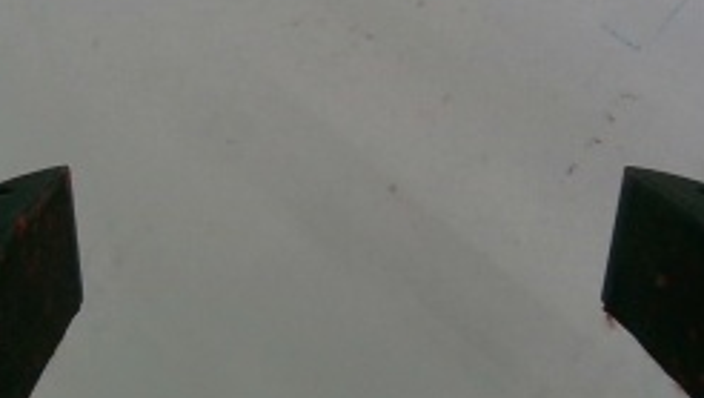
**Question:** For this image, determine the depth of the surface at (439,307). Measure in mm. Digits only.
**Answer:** 204

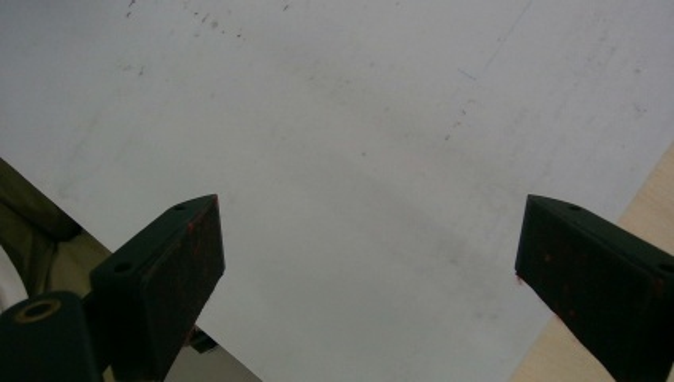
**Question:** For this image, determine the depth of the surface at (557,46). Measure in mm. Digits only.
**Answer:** 229

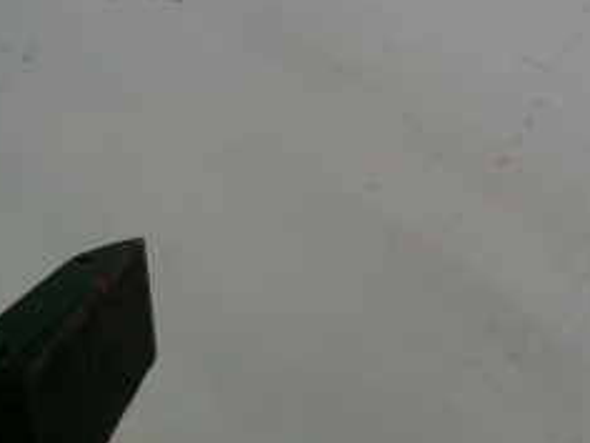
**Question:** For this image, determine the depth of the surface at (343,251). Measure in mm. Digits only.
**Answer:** 236

